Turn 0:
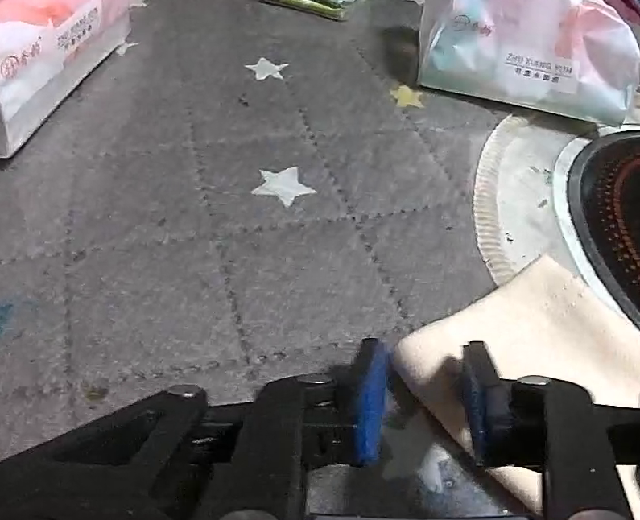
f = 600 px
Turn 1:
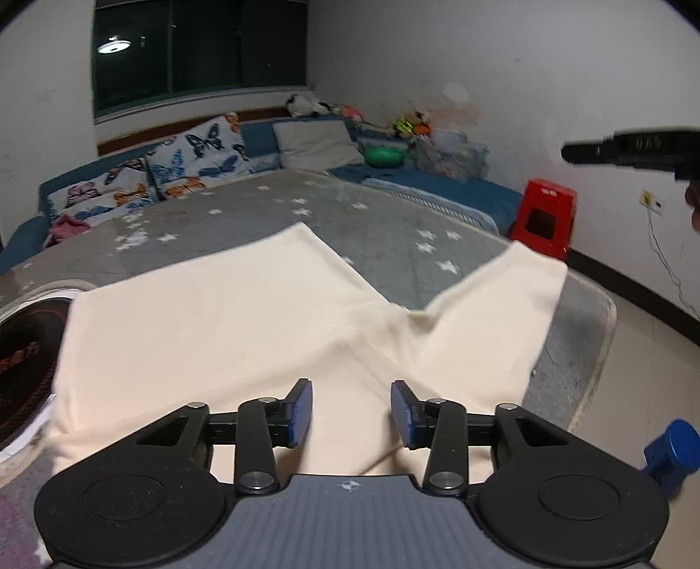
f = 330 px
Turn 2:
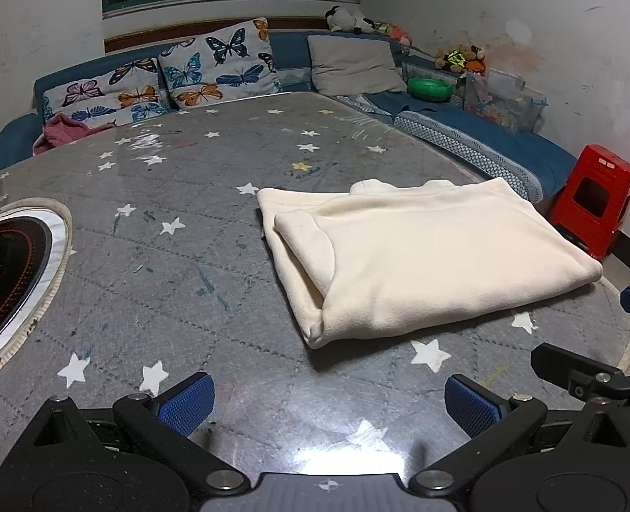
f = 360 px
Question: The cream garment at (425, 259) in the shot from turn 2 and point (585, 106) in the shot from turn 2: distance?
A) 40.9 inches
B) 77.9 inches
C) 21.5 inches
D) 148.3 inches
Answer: B) 77.9 inches

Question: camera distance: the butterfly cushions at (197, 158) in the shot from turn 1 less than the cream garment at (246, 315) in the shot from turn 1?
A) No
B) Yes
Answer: A) No

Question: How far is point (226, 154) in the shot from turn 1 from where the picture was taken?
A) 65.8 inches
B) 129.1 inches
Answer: A) 65.8 inches

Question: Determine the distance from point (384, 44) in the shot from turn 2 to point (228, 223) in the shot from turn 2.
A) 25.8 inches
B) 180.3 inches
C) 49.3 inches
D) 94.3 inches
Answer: D) 94.3 inches

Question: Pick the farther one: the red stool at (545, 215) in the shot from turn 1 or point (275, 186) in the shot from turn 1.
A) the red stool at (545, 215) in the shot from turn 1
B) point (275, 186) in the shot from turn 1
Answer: A) the red stool at (545, 215) in the shot from turn 1

